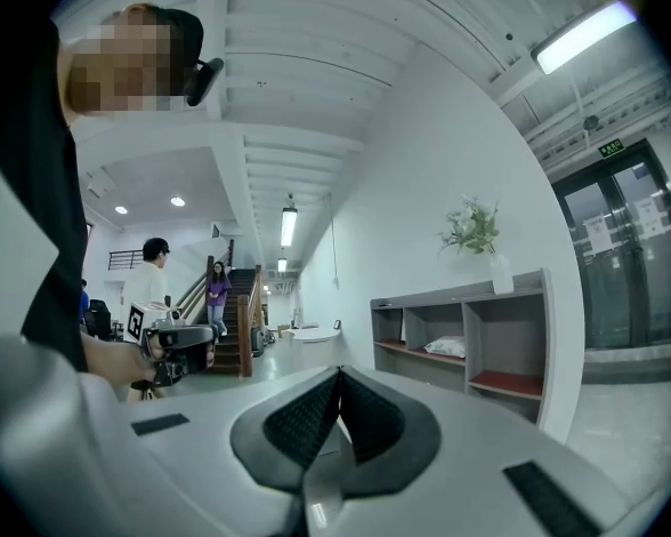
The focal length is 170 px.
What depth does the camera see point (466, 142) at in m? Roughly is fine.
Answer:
Roughly 0.5 m.
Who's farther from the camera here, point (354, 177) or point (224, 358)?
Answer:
The more distant is point (224, 358).
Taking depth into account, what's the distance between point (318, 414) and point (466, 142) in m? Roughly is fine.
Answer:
Best guess: 1.0 m.
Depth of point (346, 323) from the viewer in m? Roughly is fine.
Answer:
Looks like 1.8 m.
